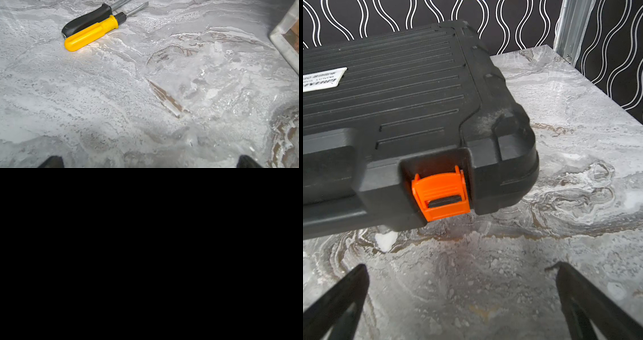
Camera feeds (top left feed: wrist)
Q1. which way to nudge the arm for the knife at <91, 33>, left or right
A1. left

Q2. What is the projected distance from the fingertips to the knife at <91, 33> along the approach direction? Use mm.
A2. 168

